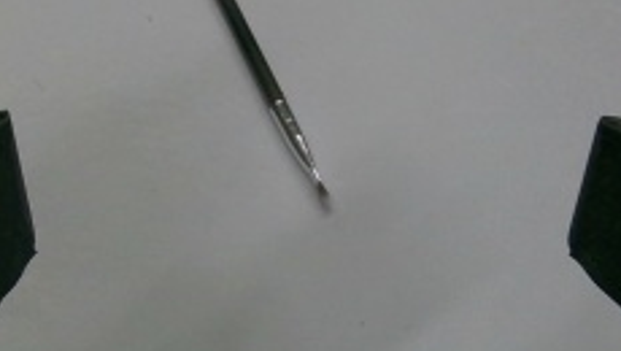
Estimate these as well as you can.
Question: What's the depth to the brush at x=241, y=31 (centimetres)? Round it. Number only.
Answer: 20

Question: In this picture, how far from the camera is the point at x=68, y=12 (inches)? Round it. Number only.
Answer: 8

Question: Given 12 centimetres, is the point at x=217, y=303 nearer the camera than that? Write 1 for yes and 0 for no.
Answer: 0

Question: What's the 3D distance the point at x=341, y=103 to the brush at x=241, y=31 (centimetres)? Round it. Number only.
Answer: 4

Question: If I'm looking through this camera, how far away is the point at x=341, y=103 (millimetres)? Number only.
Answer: 194

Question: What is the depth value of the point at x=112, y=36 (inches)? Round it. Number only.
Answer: 8

